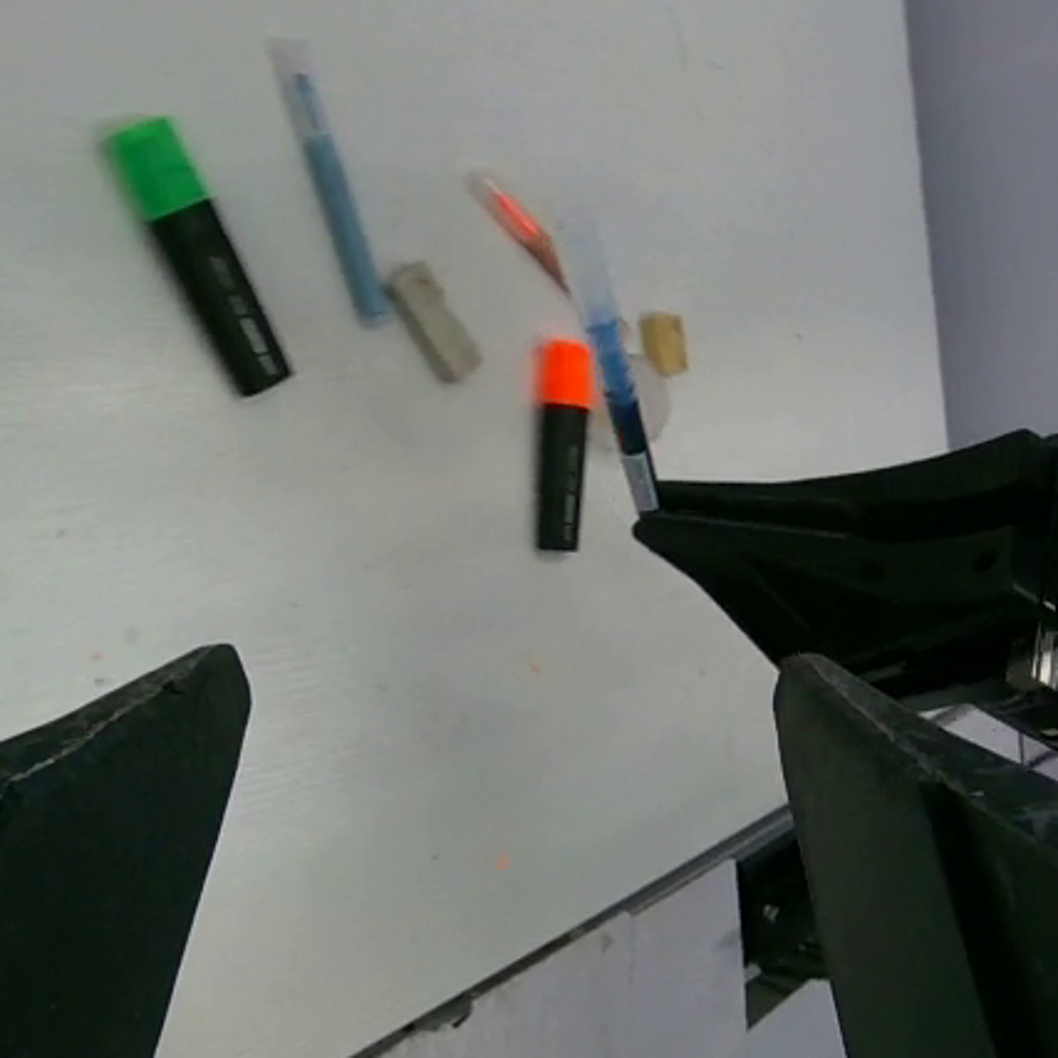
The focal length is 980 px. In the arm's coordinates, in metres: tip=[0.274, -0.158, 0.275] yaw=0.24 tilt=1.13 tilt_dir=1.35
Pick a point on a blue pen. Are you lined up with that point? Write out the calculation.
Blue pen: at (293, 68)
Going straight down, the gripper lands at: (30, 642)
Gap right in the image ≈ 0.090 m
Gap up in the image ≈ 0.239 m
Image right, in the arm's axes = (cos(yaw), sin(yaw)) = (cos(0.24), sin(0.24)) = (0.971, 0.238)
Image up, in the arm's axes = (-sin(yaw), cos(yaw)) = (-0.238, 0.971)
Move = gap right · image right + gap up · image up = 0.090 · (0.971, 0.238) + 0.239 · (-0.238, 0.971) = (0.031, 0.253) m
Goal = tip + move = (0.274, -0.158) + (0.031, 0.253) = (0.305, 0.095) m
Distance to move = √(0.031² + 0.253²) = 0.255 m
Lined up (within 0.02 m)? 0.255 ≥ 0.02, so no
